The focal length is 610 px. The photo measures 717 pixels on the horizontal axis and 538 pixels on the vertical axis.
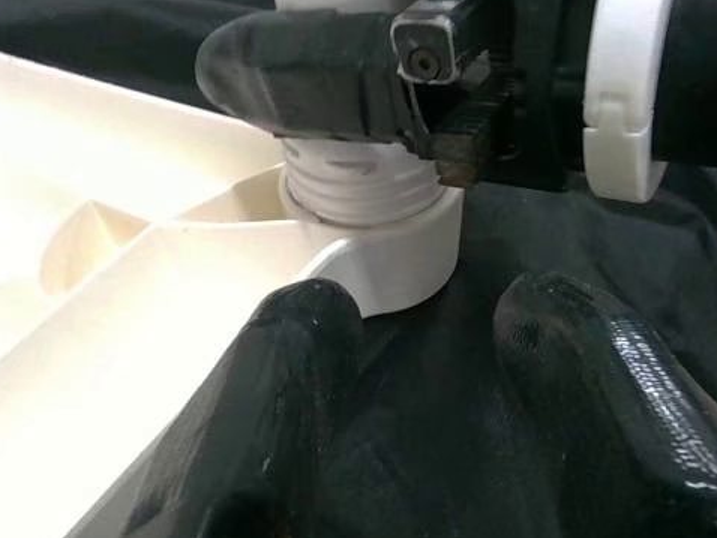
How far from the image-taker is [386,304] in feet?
0.579

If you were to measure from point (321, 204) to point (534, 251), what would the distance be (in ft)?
0.275

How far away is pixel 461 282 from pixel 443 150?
8.8cm

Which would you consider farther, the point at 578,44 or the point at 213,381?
the point at 578,44

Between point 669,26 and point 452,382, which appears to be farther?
point 452,382

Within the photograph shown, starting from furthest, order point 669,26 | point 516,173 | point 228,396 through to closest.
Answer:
point 516,173
point 669,26
point 228,396

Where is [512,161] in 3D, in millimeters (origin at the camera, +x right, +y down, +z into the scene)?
(30, -21, 117)

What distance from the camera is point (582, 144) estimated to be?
0.354ft

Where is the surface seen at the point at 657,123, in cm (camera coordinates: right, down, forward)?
(5.1, -2.4, 10.0)

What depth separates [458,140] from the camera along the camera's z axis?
109mm

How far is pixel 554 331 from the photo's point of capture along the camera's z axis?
0.253ft

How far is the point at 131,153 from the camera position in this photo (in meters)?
0.220

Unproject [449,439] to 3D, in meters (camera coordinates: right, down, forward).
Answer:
(0.024, 0.044, 0.154)

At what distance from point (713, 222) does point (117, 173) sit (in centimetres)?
21.3

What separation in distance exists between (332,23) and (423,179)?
51mm

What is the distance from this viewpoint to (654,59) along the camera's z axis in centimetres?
9.3

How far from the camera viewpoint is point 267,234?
16.6 centimetres

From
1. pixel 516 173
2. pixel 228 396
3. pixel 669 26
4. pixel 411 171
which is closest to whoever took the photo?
pixel 228 396

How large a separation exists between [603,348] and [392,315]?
11.8cm

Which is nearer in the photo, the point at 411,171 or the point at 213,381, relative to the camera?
the point at 213,381

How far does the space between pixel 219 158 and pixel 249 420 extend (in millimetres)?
150

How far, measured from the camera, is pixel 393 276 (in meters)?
0.171

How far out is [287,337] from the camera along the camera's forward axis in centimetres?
7.7
